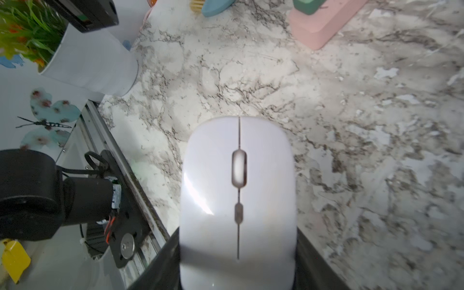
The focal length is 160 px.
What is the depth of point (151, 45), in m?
0.348
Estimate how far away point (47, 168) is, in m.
0.201
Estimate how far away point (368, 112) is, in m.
0.144
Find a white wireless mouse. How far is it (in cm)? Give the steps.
Position in the image: (237, 228)
Edge pixels: (180, 203), (295, 203)
Size in pixels = 295 − 180 = 115 px
True size ≈ 5.1 cm
Distance = focal length × true size / size in pixels = 160 × 5.1 / 115 = 7.1 cm
